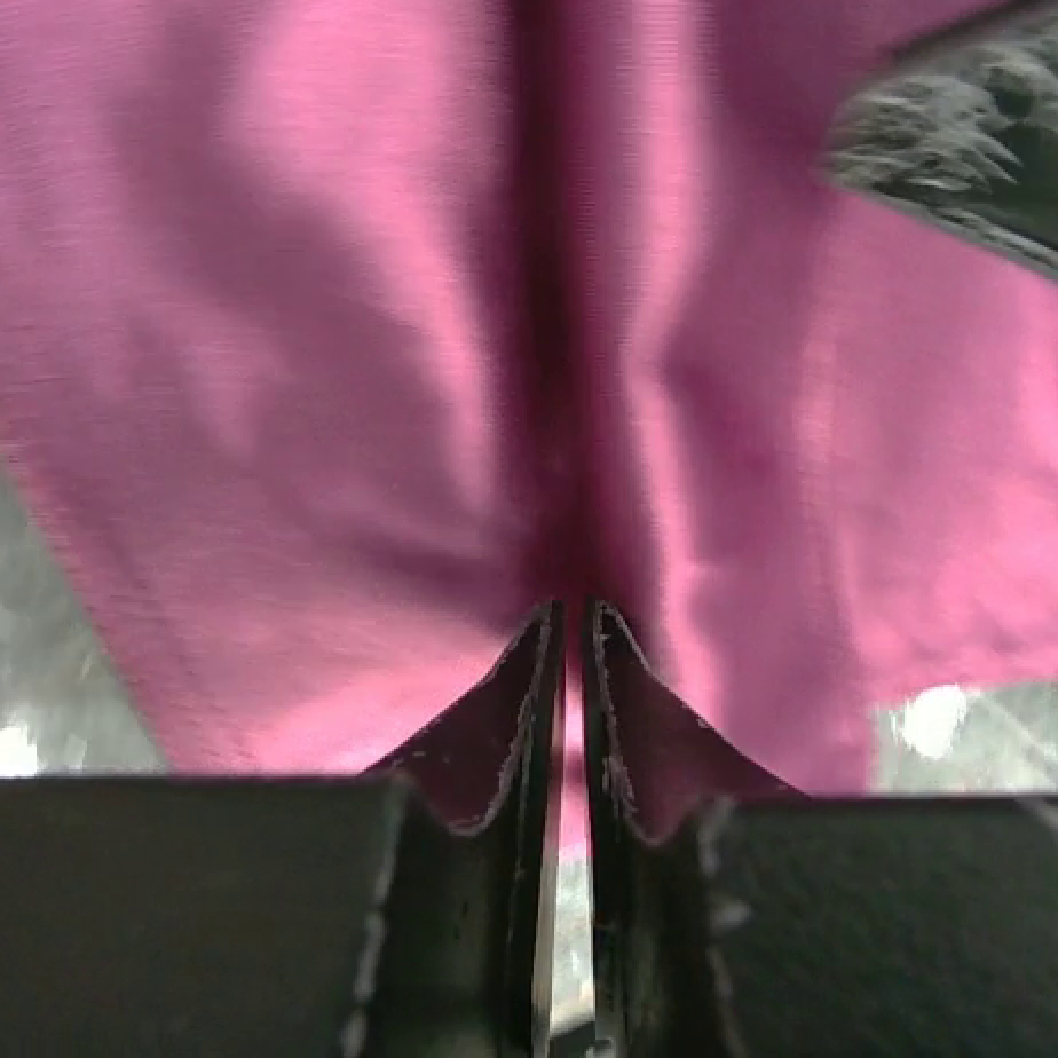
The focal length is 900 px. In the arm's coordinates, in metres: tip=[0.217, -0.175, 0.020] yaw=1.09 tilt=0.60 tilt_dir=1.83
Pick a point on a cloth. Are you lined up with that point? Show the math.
Cloth: pixel (388, 303)
Spot straight below the gripper: (547, 597)
Error right in the picture ≈ -0.022 m
Error up in the picture ≈ 0.054 m
Picture right, in the arm's axes = (cos(yaw), sin(yaw)) = (cos(1.09), sin(1.09)) = (0.462, 0.887)
Picture up, in the arm's axes = (-sin(yaw), cos(yaw)) = (-0.887, 0.462)
Move = error right × picture right + error up × picture up = -0.022 × (0.462, 0.887) + 0.054 × (-0.887, 0.462) = (-0.058, 0.005) m
Target = tip + move = (0.217, -0.175) + (-0.058, 0.005) = (0.159, -0.170) m
Length of the move = √((-0.058)² + 0.005²) = 0.058 m
Lined up (within 0.02 m)? 0.058 ≥ 0.02, so no
